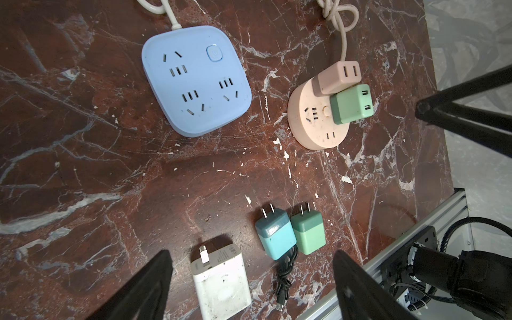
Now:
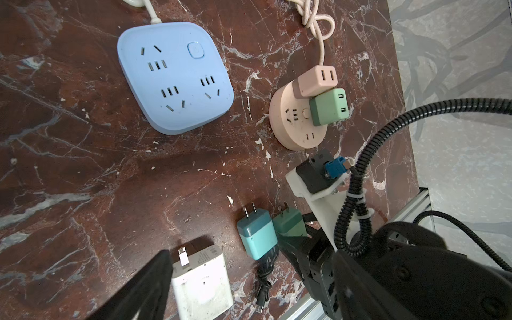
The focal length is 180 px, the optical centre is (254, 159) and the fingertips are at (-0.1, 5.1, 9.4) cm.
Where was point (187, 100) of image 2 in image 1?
[206, 103]
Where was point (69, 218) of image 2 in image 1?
[103, 216]
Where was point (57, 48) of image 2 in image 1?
[90, 60]
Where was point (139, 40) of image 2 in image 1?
[161, 47]
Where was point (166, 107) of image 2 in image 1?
[186, 111]
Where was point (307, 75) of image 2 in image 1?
[328, 72]
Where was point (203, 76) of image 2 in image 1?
[221, 78]
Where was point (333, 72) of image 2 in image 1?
[356, 67]
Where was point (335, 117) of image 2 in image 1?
[358, 115]
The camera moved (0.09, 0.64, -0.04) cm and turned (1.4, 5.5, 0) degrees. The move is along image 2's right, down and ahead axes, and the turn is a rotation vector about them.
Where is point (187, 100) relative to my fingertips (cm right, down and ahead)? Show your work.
Match in image 1: (206, 103)
Lens distortion: small
With the camera's turn undone = (206, 103) rotated by (-1.4, -5.5, 0) degrees = (187, 106)
Parallax in y = 106 - 100 = 6 px, too small to triangulate
Depth by eye: about 18.7 cm
Right of the camera: about -7.0 cm
Down from the camera: about -5.7 cm
From the fingertips = (right, down, depth) - fingertips = (-7.0, -5.7, 18.7) - (-0.1, 5.1, 9.4) = (-6.9, -10.8, 9.3) cm
Between the fingers? no
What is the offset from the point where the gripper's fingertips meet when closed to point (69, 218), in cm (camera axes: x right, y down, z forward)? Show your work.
Match in image 1: (103, 216)
Lens distortion: small
With the camera's turn undone = (103, 216) rotated by (-1.4, -5.5, 0) degrees = (69, 226)
Parallax in y = 226 - 218 = 8 px, too small to triangulate
Depth by eye: about 16.0 cm
Right of the camera: about -16.5 cm
Down from the camera: about 4.9 cm
From the fingertips = (right, down, depth) - fingertips = (-16.5, 4.9, 16.0) - (-0.1, 5.1, 9.4) = (-16.4, -0.2, 6.6) cm
Between the fingers? no
